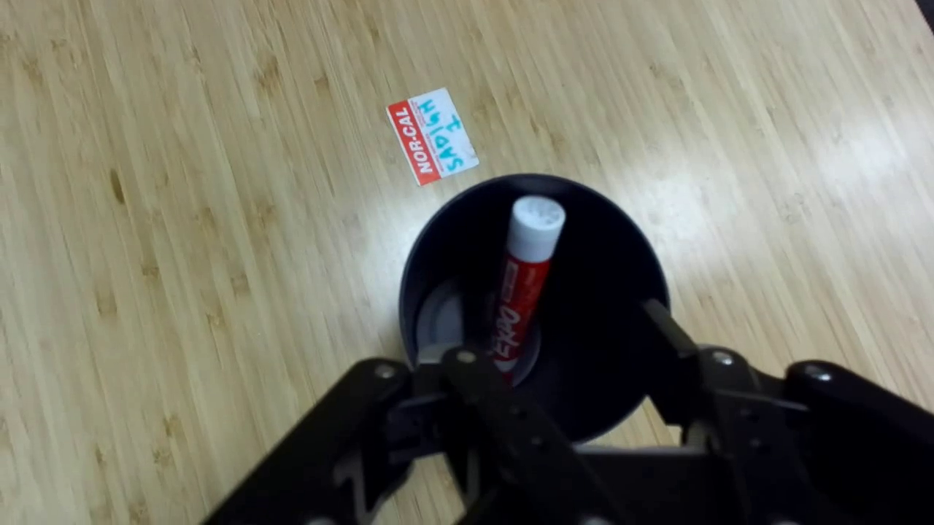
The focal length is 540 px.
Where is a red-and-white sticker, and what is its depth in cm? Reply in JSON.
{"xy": [423, 115], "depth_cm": 30.3}
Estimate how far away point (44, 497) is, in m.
0.246
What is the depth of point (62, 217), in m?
0.270
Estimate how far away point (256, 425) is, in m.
0.261
